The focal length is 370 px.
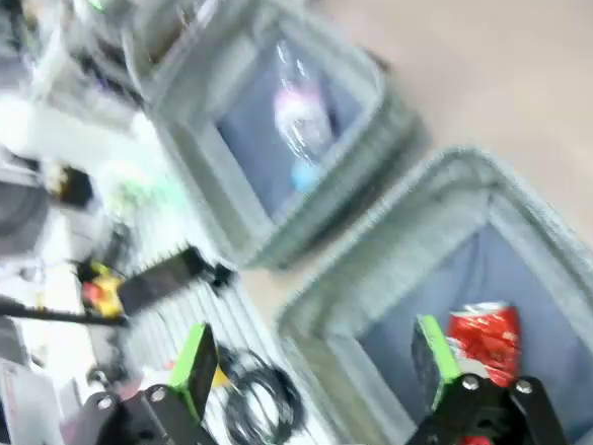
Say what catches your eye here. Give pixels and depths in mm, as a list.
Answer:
- basket (384, 256): 315 mm
- red can (483, 337): 228 mm

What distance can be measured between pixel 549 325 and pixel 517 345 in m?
0.040

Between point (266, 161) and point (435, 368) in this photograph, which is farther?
point (266, 161)

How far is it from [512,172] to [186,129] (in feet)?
1.392

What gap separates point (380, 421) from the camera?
29.0 cm

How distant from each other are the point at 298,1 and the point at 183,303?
58.0cm

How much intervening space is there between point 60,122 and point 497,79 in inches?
30.58

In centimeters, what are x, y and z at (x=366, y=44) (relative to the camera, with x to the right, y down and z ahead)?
(8.1, -21.0, 39.2)

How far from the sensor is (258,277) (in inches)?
16.68

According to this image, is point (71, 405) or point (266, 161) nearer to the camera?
point (266, 161)

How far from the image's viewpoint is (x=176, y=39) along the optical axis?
0.650 m

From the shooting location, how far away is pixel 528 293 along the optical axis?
24.5cm

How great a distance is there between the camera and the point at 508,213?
10.25 inches

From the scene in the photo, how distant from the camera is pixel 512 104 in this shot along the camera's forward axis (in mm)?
287

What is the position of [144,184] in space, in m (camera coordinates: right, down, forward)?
(-0.364, -0.091, 0.827)

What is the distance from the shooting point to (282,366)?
54.1 cm

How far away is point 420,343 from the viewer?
123 mm

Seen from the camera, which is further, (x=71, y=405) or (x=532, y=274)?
(x=71, y=405)
